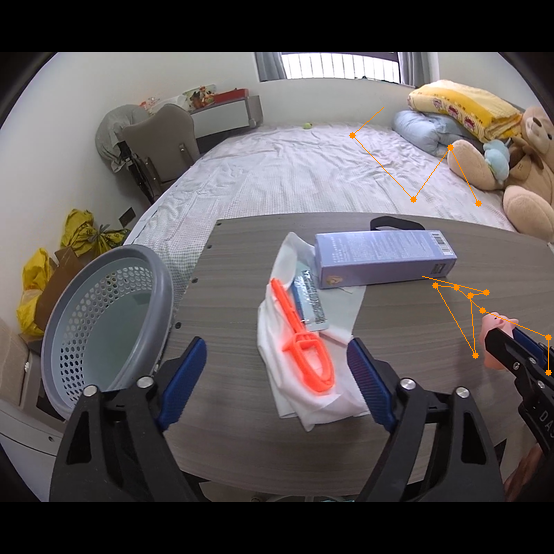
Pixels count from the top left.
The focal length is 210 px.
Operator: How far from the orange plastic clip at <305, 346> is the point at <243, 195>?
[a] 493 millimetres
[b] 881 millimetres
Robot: a
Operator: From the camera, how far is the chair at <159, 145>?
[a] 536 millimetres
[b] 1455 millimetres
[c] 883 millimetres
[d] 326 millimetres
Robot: c
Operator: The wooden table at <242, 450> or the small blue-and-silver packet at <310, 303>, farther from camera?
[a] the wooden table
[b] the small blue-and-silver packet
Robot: b
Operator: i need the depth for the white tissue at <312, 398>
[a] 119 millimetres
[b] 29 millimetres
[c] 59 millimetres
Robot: a
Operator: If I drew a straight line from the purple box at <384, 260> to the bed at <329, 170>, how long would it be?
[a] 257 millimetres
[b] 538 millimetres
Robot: b
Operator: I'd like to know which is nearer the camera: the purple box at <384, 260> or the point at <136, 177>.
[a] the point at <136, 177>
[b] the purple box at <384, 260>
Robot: b
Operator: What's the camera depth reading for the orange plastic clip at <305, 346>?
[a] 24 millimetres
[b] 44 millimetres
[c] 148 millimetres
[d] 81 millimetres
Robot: c
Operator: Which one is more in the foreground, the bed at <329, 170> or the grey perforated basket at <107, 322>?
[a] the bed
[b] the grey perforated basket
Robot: b
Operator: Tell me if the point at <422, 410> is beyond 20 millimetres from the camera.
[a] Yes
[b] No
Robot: a
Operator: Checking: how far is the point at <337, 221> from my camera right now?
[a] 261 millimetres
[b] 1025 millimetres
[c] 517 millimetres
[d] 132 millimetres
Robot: a
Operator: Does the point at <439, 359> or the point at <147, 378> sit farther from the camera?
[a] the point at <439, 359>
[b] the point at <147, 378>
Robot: a
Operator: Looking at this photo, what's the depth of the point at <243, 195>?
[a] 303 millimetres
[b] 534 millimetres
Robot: b
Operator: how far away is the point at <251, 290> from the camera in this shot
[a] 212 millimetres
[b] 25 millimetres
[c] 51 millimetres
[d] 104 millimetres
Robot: a
